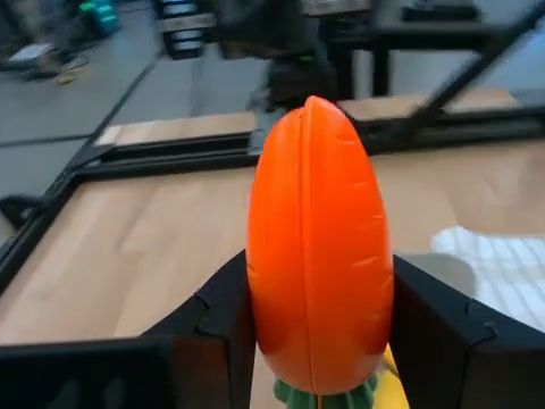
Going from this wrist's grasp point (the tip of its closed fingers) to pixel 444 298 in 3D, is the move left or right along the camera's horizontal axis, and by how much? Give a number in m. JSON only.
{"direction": "right", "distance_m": 0.019}

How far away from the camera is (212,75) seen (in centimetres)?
302.2

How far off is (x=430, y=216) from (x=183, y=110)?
2428 millimetres

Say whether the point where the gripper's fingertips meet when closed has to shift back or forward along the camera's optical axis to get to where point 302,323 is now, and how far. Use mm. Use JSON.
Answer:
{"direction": "back", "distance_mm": 34}

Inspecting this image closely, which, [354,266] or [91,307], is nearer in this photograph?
[354,266]

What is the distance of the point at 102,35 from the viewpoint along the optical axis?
13.690 ft

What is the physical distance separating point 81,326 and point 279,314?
1.249 ft

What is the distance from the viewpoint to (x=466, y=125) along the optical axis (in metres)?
0.525

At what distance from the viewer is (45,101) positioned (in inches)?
121.76

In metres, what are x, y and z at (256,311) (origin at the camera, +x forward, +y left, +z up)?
(0.077, 0.003, -0.023)

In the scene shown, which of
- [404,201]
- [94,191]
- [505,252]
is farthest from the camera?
[94,191]

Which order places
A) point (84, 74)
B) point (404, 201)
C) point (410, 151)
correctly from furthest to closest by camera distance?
point (84, 74) → point (410, 151) → point (404, 201)

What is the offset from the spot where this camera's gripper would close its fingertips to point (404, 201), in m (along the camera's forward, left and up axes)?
(0.339, -0.148, 0.024)

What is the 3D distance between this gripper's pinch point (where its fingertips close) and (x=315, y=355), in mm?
34

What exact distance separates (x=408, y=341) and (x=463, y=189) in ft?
1.395

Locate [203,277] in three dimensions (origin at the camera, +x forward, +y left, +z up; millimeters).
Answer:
(408, 75, -81)

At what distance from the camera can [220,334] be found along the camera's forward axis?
6.2 centimetres

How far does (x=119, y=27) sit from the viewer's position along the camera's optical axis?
4.523 meters

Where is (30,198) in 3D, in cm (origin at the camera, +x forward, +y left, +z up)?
(52.1, 33.2, 0.8)

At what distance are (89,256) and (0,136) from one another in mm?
2867

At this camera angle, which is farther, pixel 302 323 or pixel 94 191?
pixel 94 191

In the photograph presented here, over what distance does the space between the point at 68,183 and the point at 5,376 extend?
602mm

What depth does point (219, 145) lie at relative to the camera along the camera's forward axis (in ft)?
1.928

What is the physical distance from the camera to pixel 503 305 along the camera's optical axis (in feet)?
1.006

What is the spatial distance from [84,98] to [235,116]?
287.1cm

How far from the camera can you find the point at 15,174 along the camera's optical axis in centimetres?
227.5

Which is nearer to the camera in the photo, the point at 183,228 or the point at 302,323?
the point at 302,323
